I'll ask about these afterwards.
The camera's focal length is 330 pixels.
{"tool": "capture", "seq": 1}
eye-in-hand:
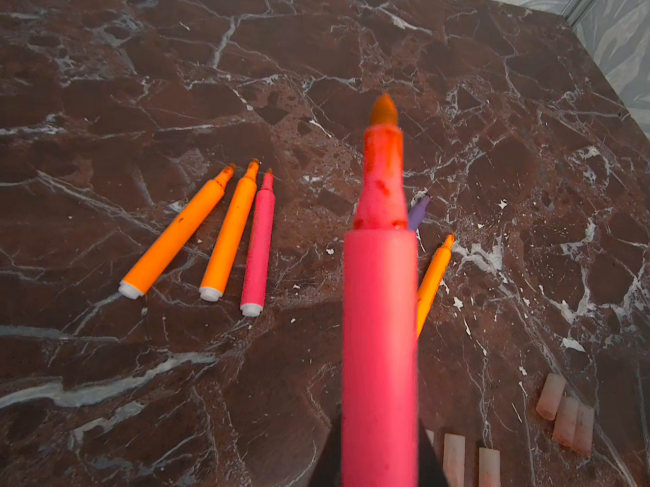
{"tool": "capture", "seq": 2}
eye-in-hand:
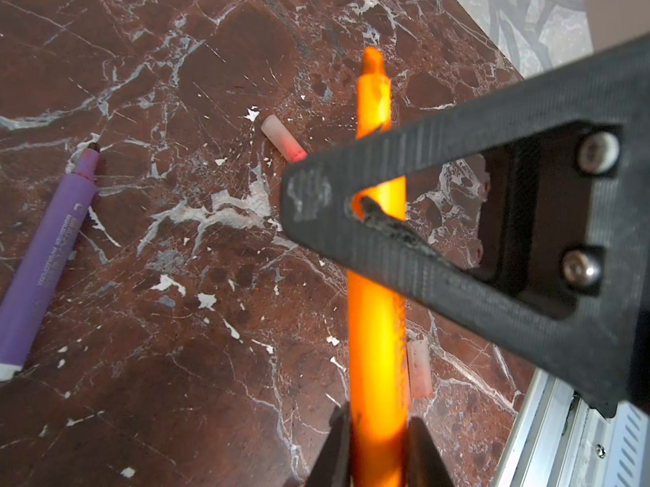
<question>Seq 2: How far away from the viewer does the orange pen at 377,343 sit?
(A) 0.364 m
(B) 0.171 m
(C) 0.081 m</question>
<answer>C</answer>
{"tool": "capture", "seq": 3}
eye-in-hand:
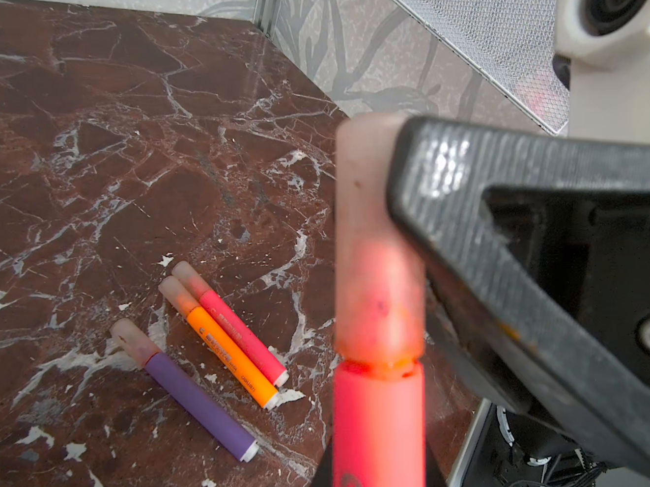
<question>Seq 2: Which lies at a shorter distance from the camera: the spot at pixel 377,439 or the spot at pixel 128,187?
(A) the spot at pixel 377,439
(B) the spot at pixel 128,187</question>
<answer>A</answer>
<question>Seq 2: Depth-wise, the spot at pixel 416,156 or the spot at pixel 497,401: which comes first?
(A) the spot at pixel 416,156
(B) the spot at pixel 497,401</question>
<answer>A</answer>
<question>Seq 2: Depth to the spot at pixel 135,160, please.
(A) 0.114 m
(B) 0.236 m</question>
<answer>B</answer>
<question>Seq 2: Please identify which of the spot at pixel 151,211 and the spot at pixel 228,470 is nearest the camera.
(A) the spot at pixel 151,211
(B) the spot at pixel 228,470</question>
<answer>B</answer>
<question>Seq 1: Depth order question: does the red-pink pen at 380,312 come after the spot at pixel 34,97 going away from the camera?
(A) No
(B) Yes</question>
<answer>A</answer>
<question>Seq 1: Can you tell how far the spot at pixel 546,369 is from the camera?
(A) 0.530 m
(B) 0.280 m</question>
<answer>B</answer>
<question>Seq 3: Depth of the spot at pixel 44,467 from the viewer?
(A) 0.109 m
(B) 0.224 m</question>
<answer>B</answer>
